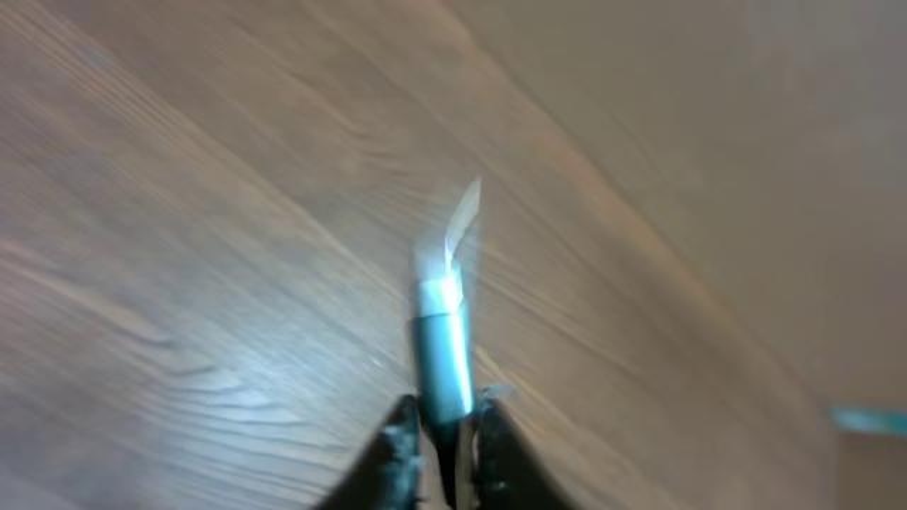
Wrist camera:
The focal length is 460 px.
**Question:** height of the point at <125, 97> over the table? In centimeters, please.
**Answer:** Its height is 0.0 centimeters.

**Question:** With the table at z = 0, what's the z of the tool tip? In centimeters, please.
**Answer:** The tips are 36.0 centimeters up.

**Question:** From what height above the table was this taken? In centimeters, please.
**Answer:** The camera is at 44.5 centimeters.

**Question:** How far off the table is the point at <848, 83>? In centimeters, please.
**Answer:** It's 30.9 centimeters up.

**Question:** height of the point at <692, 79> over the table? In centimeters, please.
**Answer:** It's 18.5 centimeters up.

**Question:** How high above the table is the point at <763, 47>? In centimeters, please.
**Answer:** It's 26.4 centimeters up.

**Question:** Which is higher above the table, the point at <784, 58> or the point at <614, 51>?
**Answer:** It's the point at <784, 58>.

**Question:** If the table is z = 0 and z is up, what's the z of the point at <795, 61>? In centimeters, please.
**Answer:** It's 28.1 centimeters up.

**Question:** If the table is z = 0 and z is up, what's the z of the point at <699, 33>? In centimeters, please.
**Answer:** It's 22.2 centimeters up.

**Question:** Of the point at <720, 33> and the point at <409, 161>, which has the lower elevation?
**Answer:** It's the point at <409, 161>.

